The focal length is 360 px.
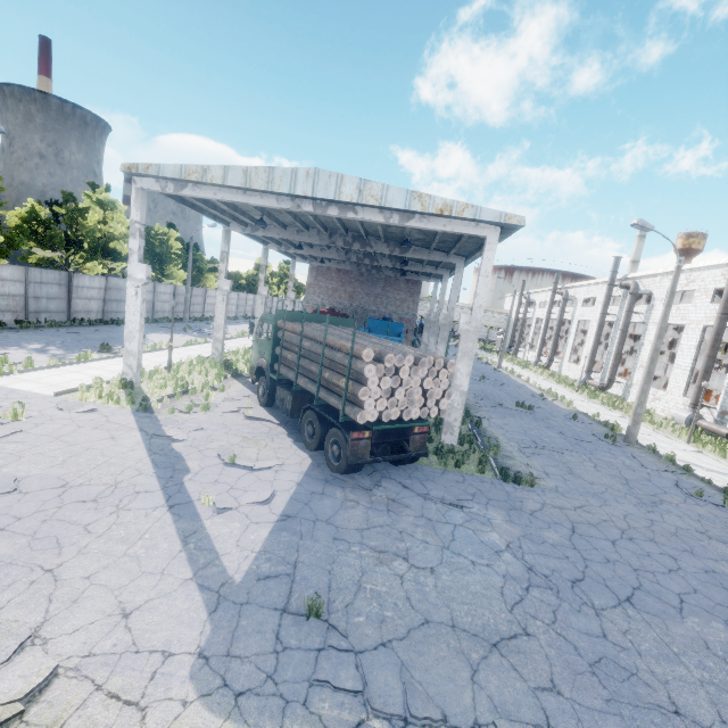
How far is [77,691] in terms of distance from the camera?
157 inches

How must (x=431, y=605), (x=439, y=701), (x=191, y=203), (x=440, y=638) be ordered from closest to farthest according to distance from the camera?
(x=439, y=701) < (x=440, y=638) < (x=431, y=605) < (x=191, y=203)

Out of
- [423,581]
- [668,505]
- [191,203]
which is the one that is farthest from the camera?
[191,203]

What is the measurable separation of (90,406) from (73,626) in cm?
900

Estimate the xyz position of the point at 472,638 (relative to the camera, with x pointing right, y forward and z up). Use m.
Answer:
(1.62, 5.43, -4.10)

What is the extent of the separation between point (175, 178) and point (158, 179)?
1001mm

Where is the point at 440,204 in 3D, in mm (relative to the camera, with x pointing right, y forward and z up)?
(2574, 12203, 5358)

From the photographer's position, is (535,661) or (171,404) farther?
(171,404)

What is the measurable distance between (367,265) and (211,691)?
1227 inches

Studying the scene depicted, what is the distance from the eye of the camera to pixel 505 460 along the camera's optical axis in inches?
512

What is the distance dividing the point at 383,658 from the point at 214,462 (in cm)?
641

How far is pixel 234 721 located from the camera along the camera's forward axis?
3932mm

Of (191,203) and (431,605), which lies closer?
(431,605)

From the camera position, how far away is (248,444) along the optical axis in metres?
11.0

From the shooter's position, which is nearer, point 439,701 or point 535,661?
point 439,701

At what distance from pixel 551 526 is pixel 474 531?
226 centimetres

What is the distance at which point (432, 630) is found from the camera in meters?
5.46

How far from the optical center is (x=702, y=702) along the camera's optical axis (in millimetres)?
4996

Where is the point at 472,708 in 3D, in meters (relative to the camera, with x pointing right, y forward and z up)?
(1.33, 4.45, -4.21)

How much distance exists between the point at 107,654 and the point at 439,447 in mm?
10385

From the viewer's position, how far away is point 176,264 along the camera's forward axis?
41.8m

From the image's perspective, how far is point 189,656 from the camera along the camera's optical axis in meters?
4.53

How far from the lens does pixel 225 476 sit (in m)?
8.94
